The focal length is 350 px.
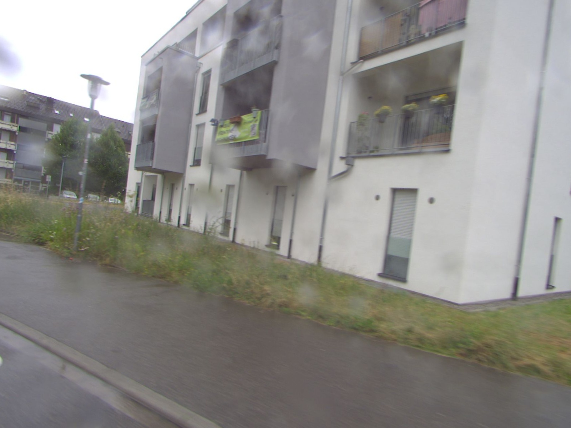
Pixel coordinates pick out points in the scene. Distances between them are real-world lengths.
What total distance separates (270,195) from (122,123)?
65.9 meters

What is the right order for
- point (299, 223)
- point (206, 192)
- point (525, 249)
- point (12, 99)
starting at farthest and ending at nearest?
1. point (12, 99)
2. point (206, 192)
3. point (299, 223)
4. point (525, 249)

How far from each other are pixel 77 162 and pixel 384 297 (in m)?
56.3

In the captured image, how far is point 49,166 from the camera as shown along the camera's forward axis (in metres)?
52.2

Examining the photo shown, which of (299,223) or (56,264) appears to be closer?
(56,264)

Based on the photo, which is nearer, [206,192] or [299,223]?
[299,223]

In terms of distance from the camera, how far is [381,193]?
9.98 m

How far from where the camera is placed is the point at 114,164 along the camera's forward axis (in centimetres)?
5589

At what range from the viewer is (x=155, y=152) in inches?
808

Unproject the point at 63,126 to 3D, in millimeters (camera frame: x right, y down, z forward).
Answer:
(-33651, -12674, 53973)

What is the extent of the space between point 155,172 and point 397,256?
1902cm

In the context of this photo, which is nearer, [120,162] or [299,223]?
[299,223]

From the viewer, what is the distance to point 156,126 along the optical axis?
929 inches

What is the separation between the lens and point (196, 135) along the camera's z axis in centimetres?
2090

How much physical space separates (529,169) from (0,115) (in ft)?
220

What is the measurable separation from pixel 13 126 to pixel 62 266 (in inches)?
2346

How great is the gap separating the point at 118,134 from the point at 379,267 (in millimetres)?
58581

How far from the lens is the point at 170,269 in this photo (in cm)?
770

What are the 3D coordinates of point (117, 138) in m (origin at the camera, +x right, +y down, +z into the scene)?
(-27.41, -11.83, 58.09)

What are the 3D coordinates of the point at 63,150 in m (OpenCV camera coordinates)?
(-32.26, -8.91, 51.78)

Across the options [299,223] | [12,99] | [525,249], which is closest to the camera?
[525,249]

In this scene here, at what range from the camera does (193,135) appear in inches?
822

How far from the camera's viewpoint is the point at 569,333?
6565 millimetres
